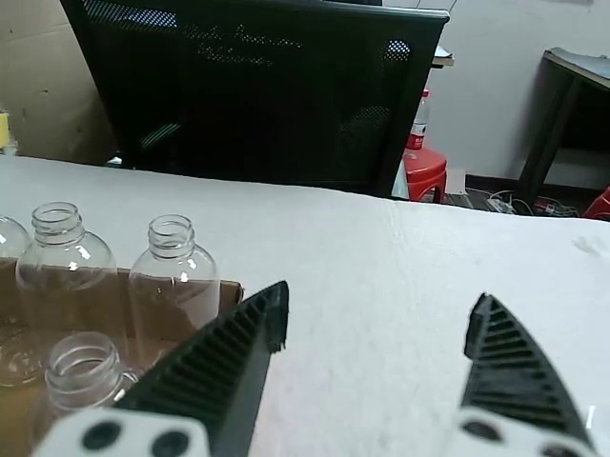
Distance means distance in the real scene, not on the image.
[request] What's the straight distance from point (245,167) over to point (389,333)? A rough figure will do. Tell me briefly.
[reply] I get 397 millimeters.
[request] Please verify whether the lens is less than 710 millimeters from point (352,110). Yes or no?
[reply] Yes.
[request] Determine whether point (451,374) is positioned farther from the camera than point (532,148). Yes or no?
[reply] No.
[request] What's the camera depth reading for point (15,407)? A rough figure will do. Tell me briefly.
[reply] Somewhere near 227 millimeters.
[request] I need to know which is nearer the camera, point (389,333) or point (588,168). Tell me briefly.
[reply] Going with point (389,333).
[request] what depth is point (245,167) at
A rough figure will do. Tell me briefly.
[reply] Around 629 millimeters.
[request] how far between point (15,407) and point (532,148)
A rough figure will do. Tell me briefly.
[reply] Looks like 2209 millimeters.
